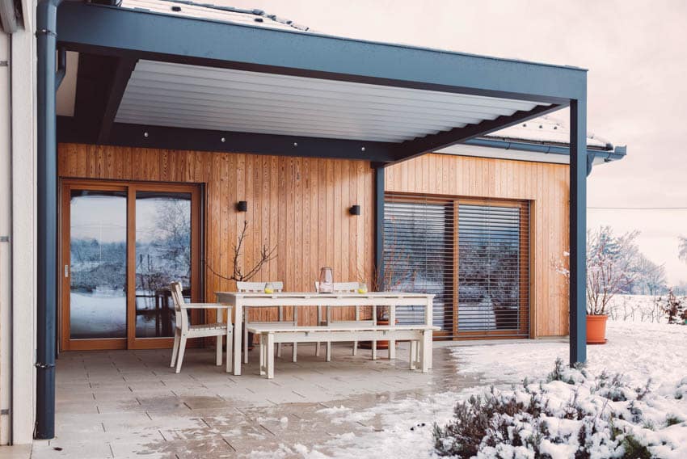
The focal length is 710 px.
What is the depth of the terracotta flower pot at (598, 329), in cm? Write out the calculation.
Endpoints: (597, 314), (597, 344)
True span ≈ 40.0 cm
Span in pixels = 344 − 314 = 30 px
Distance from the camera = focal length × true span / span in pixels = 710 × 40.0 / 30 = 946.7 cm
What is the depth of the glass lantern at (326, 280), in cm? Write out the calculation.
Endpoints: (325, 266), (325, 293)
True span ≈ 26.8 cm
Span in pixels = 293 − 266 = 27 px
Distance from the camera = focal length × true span / span in pixels = 710 × 26.8 / 27 = 704.7 cm
